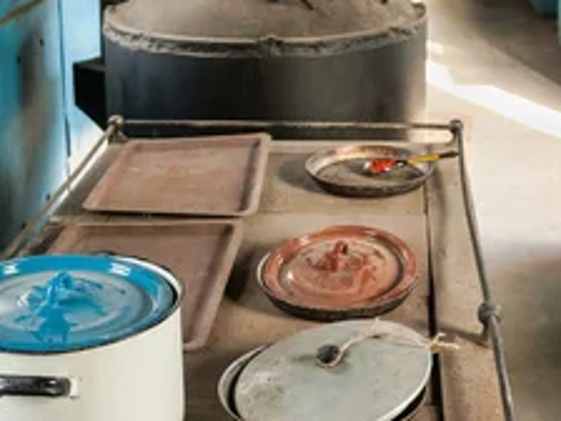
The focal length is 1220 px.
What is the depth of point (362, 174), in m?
3.441
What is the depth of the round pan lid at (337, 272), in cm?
269.1
